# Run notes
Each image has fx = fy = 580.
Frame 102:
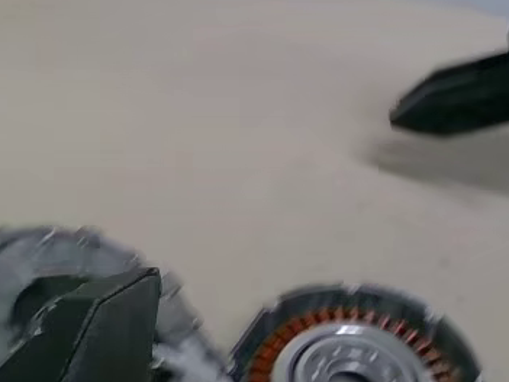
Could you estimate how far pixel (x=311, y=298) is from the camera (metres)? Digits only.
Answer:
0.223
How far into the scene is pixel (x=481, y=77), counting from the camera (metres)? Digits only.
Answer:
0.288
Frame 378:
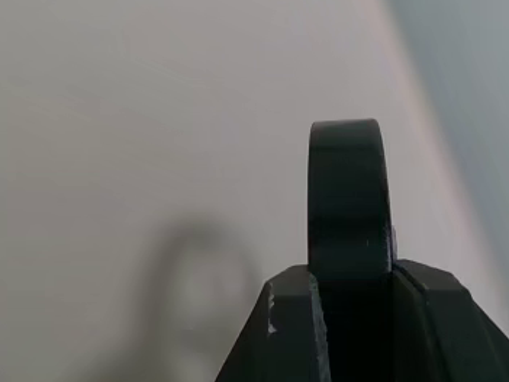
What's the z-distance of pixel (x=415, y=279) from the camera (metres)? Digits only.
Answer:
0.084
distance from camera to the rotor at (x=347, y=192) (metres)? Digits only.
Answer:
0.099
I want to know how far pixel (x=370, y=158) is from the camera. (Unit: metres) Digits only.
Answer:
0.103
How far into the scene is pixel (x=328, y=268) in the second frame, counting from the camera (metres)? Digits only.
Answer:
0.091
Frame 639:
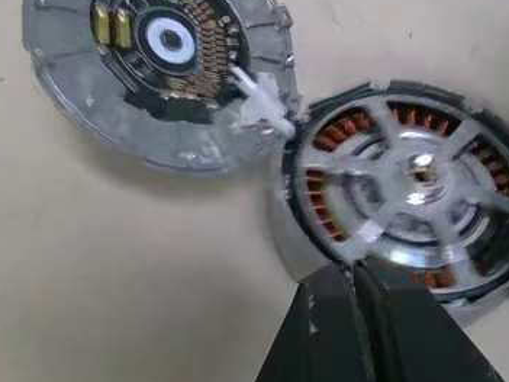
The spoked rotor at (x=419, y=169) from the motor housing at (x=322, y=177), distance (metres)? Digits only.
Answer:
0.032
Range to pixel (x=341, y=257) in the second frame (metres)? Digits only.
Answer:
0.091
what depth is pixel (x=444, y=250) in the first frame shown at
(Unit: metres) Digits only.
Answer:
0.279
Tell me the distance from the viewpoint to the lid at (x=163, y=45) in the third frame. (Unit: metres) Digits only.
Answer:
0.164
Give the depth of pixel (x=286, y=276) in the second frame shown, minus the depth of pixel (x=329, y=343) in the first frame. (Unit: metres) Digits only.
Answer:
-0.117
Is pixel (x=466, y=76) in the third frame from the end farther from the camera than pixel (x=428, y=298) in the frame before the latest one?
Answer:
Yes
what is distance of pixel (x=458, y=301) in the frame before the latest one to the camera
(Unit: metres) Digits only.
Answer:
0.076
